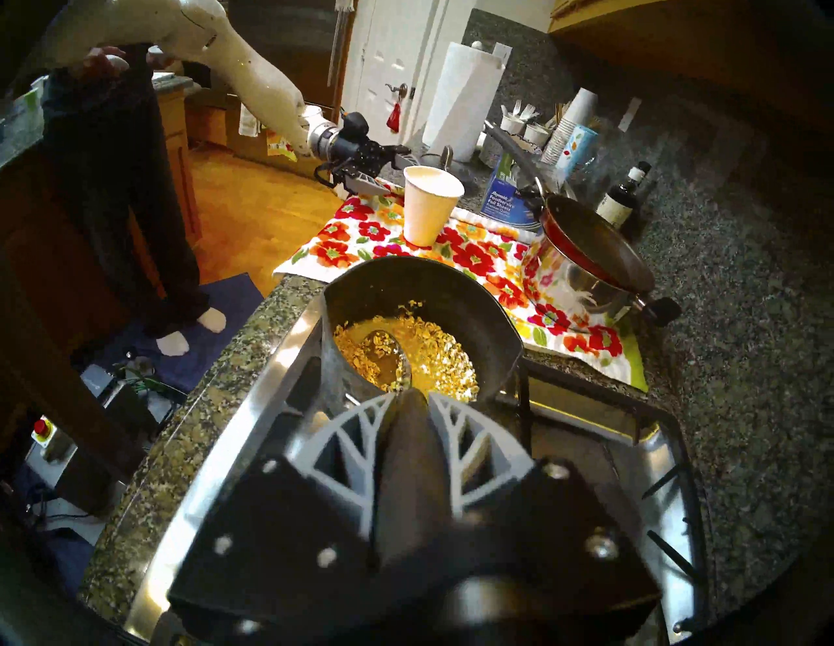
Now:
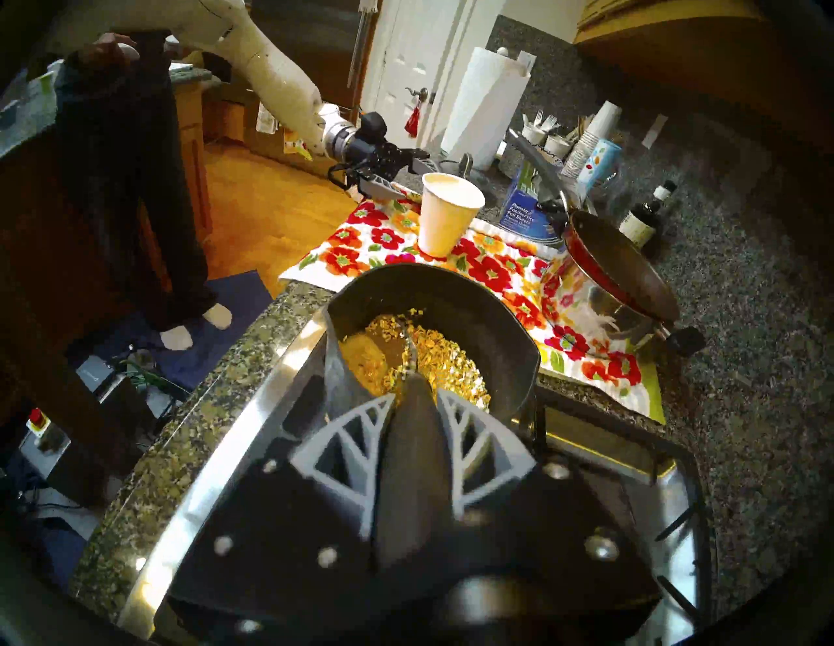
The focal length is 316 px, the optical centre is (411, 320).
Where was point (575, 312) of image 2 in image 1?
[554, 290]
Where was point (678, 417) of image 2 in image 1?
[660, 385]
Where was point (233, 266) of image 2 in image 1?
[224, 270]
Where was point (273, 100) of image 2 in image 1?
[258, 104]
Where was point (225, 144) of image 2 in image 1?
[209, 149]
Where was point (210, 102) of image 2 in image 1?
[193, 108]
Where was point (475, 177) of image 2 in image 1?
[456, 169]
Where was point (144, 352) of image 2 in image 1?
[142, 359]
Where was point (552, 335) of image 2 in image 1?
[534, 313]
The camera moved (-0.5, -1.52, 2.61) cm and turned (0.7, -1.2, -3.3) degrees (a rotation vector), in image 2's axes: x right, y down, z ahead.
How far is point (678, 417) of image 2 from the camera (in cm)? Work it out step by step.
Same point in image 1: (660, 385)
Lens distortion: too large to triangulate
Estimated depth ~ 41.6 cm
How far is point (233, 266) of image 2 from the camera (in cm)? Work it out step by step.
Same point in image 1: (224, 270)
Lens distortion: too large to triangulate
Estimated depth ~ 157.8 cm
